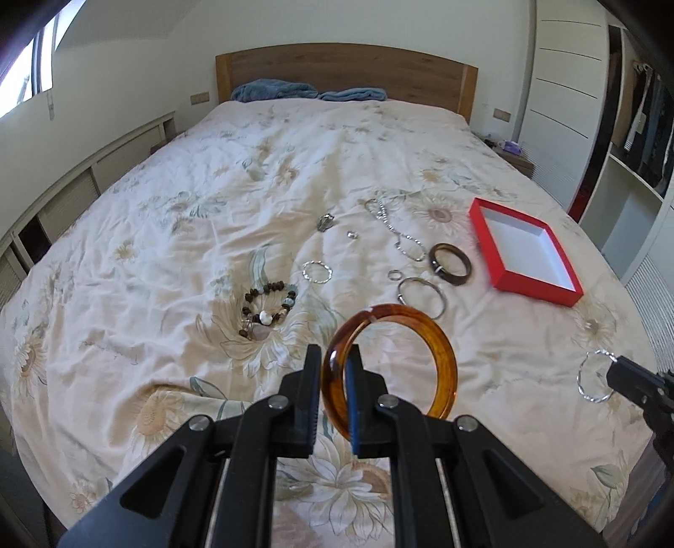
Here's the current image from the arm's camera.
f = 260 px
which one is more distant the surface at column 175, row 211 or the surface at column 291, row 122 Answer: surface at column 291, row 122
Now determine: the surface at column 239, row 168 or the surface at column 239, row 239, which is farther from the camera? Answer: surface at column 239, row 168
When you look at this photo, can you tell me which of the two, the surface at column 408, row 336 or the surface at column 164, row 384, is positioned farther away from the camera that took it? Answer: surface at column 408, row 336
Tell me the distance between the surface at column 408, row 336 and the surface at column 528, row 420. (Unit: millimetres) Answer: 182
